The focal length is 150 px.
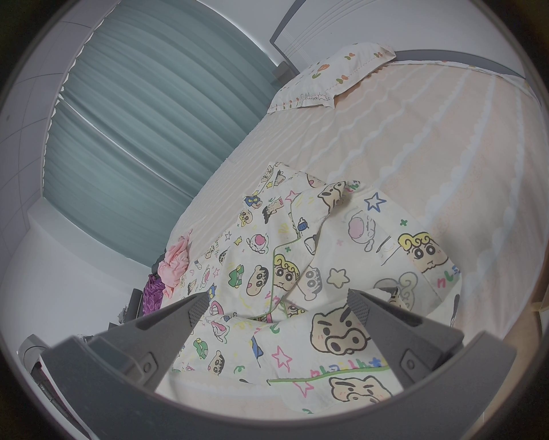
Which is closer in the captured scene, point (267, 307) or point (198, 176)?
point (267, 307)

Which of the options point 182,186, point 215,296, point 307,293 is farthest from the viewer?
point 182,186

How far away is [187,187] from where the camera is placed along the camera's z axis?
1.523 metres

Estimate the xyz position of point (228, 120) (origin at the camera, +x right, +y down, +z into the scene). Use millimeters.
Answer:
(-459, -991, 1267)

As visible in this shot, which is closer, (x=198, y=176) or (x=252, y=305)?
(x=252, y=305)

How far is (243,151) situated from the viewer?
2.786 feet

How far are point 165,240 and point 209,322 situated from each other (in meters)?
2.155

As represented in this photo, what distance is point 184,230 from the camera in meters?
0.907

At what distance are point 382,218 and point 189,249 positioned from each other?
694 millimetres

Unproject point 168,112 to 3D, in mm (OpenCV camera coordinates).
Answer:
(-1015, -1036, 1030)

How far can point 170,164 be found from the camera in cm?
132.5

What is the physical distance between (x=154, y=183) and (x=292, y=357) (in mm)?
1941

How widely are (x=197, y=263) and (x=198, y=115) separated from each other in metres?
1.457

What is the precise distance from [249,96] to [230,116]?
10.94 inches

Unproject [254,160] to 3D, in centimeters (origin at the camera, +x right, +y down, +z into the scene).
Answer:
(-7.9, -23.7, 56.5)

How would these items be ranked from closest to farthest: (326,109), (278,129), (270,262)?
1. (270,262)
2. (326,109)
3. (278,129)

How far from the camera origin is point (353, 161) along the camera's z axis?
0.697 ft

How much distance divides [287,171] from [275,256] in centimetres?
17.4

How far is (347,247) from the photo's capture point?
0.149 m

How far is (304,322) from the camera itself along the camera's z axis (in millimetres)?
112

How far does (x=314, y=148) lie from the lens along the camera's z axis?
1.005 ft

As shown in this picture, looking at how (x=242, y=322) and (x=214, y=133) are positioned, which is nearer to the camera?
(x=242, y=322)

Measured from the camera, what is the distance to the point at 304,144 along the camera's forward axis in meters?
0.351
